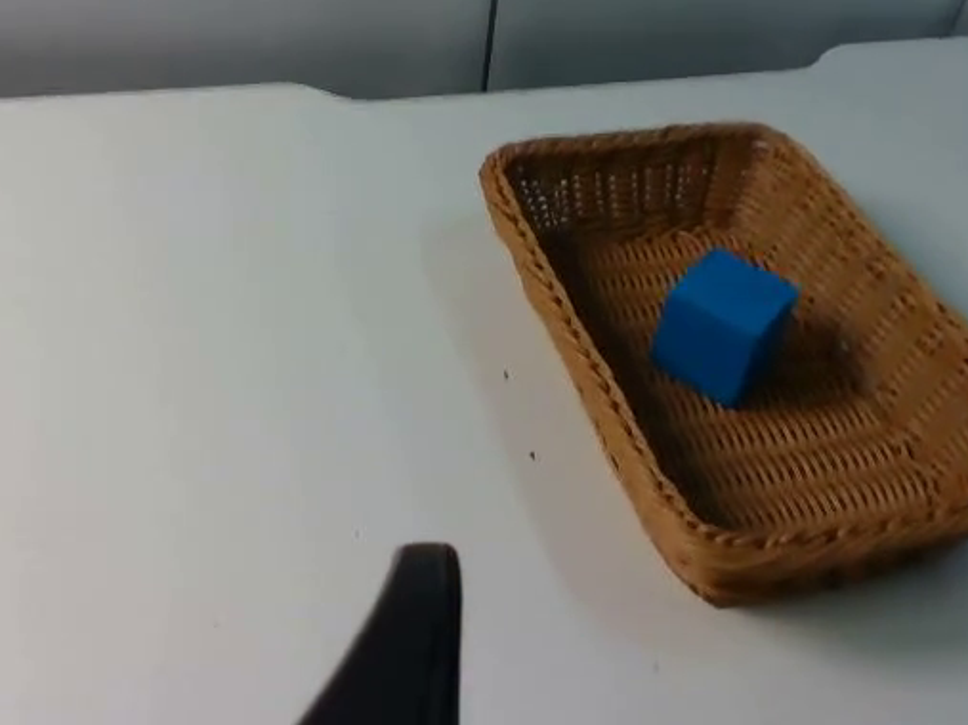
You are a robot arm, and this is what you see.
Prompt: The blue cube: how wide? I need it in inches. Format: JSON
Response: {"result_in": 2.3}

